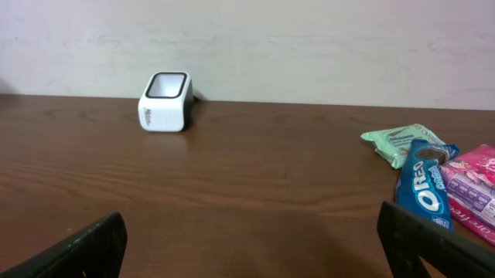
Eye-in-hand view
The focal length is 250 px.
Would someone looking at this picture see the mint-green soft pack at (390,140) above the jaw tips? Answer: yes
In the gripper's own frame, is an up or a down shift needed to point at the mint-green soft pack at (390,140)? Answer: down
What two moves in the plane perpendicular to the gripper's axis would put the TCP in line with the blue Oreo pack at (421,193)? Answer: 21.2 centimeters right / 11.5 centimeters down
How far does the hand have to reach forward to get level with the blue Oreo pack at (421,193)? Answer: 17.6 centimeters
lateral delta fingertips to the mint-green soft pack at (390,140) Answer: 23.6 centimeters right
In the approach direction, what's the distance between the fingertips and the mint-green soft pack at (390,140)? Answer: 30.0 centimeters
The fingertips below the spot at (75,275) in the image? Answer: no
